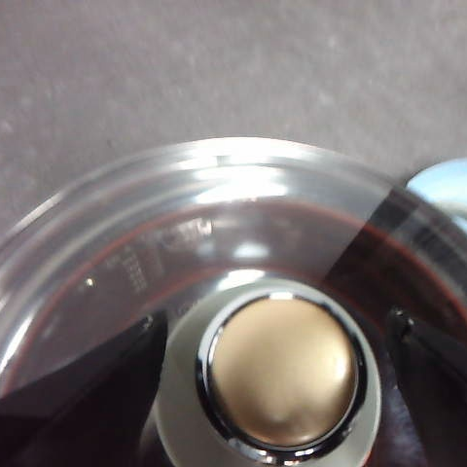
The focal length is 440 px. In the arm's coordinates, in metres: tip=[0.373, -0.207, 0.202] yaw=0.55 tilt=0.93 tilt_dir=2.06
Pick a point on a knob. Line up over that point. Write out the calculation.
Knob: pixel (285, 375)
Going straight down, the gripper lands at: (277, 323)
Offset right in the image: about 0.002 m
Offset up in the image: about -0.016 m
Image right, in the arm's axes = (cos(yaw), sin(yaw)) = (cos(0.55), sin(0.55)) = (0.853, 0.523)
Image up, in the arm's axes = (-sin(yaw), cos(yaw)) = (-0.523, 0.853)
Move = offset right * image right + offset up * image up = 0.002 * (0.853, 0.523) + (-0.016) * (-0.523, 0.853) = (0.010, -0.013) m
Goal = tip + move = (0.373, -0.207) + (0.010, -0.013) = (0.383, -0.220) m
Length of the move = sqrt(0.010^2 + (-0.013)^2) = 0.016 m
Lined up to begin with (within 0.02 m)? 0.016 < 0.02, so yes
